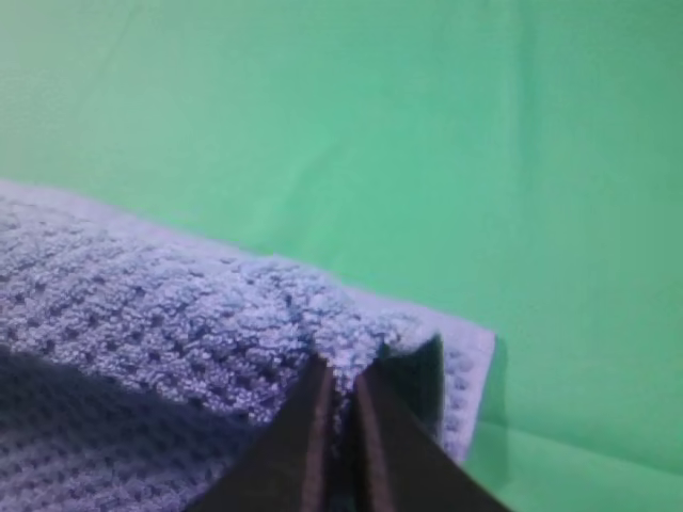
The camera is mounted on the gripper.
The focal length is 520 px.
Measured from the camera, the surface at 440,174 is 288 millimetres away.
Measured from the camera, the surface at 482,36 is 327 millimetres away.
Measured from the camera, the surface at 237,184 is 297 millimetres away.
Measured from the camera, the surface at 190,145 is 313 millimetres away.
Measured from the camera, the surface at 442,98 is 310 millimetres away.
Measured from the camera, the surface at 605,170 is 279 millimetres away.
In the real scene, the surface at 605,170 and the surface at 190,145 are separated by 232 millimetres, point to point.
